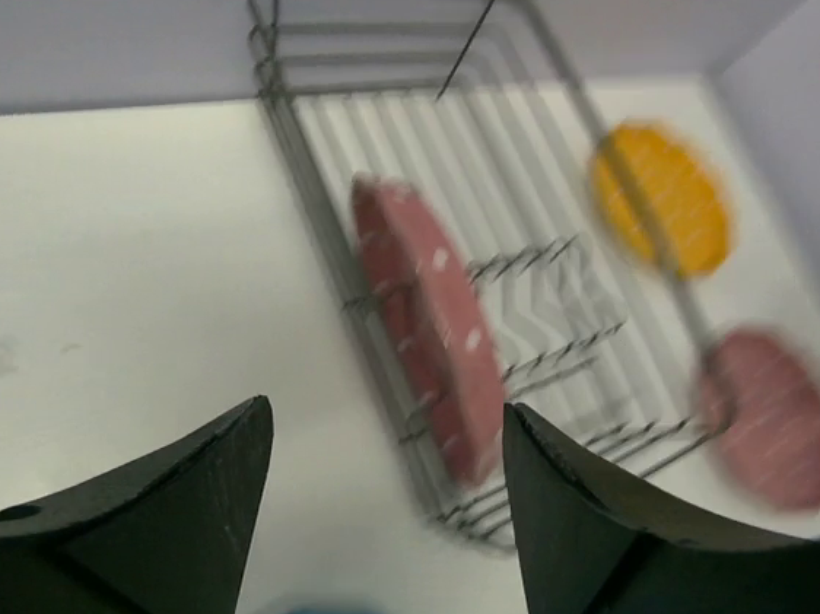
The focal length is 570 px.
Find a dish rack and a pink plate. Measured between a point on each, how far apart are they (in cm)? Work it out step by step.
Dish rack: at (450, 92), depth: about 55.5 cm
Pink plate: at (415, 270), depth: about 25.8 cm
Gap across the image: about 21.6 cm
Depth gap = 55.5 - 25.8 = 29.7 cm
Total distance = sqrt(gap across the image^2 + depth gap^2) = sqrt(21.6^2 + 29.7^2) = 36.7 cm
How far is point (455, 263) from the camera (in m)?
0.26
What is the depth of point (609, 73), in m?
0.67
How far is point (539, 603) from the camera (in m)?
0.11
